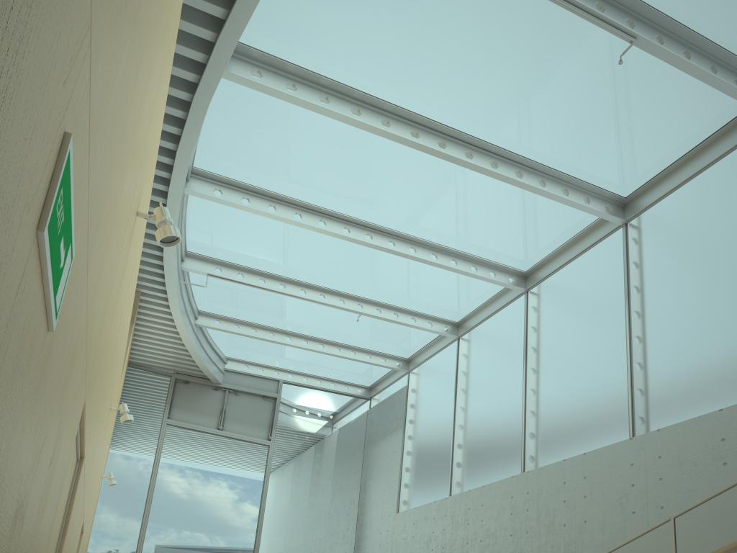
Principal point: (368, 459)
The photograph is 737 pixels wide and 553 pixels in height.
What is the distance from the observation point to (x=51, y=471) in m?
1.55

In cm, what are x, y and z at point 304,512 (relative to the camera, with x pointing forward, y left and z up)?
(1167, 122, -101)

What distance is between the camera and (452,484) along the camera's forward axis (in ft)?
29.7

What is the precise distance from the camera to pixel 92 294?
1.61 meters

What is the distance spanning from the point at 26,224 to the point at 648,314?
6.49 metres

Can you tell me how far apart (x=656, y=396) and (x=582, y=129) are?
8.57 ft

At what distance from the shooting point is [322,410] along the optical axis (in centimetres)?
1232

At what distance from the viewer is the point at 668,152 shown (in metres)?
6.01

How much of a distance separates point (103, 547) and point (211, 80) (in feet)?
25.0

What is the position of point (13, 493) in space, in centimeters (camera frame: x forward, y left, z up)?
(100, 58, -6)

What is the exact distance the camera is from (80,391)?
1913 mm

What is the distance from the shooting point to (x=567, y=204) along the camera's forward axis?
6493mm

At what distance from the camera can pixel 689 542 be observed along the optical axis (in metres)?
3.43

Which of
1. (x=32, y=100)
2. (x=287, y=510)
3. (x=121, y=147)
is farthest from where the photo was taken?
(x=287, y=510)

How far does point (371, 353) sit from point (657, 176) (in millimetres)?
5657

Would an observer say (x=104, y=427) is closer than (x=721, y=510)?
No

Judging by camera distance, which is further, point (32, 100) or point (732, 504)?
point (732, 504)

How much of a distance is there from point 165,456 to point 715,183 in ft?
29.2

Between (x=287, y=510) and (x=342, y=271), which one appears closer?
(x=342, y=271)

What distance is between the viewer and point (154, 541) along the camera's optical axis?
10433mm

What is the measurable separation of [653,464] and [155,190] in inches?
221

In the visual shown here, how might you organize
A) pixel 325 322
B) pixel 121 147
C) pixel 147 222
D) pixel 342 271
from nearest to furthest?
pixel 121 147
pixel 147 222
pixel 342 271
pixel 325 322

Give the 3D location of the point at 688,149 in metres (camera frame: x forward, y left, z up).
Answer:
(5.96, -3.12, 3.02)
